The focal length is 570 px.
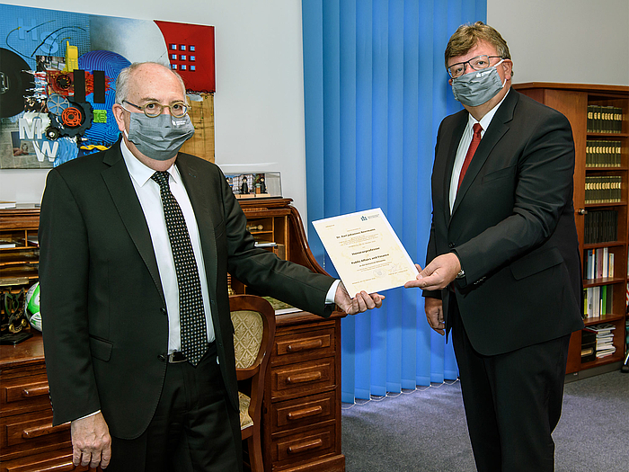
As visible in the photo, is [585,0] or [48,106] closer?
[48,106]

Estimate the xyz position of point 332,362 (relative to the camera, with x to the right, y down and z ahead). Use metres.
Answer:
(0.09, 0.62, 2.76)

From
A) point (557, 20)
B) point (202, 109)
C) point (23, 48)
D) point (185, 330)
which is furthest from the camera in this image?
point (557, 20)

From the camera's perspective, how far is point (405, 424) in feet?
11.0

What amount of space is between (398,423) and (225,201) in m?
2.19

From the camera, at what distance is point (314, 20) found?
3.31m

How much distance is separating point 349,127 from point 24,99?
70.9 inches

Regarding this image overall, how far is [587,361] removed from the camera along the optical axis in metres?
4.21

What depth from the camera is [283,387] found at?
8.68ft

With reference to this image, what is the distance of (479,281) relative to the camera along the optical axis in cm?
183

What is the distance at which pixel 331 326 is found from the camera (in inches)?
108

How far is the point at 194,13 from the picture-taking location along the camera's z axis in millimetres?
3053

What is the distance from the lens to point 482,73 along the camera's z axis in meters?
1.88

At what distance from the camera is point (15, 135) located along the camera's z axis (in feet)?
8.73

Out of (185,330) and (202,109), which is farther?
(202,109)

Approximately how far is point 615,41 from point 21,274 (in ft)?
15.7

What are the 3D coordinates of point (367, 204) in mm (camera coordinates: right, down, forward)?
(341, -204, 3668)

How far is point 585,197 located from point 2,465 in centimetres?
391

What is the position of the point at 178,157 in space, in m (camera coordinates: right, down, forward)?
(-0.41, -0.24, 1.72)

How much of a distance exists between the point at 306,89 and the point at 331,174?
54 centimetres

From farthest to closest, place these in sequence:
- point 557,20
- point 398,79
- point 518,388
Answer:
1. point 557,20
2. point 398,79
3. point 518,388

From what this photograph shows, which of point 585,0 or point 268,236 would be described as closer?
point 268,236

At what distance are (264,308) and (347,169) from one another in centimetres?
156
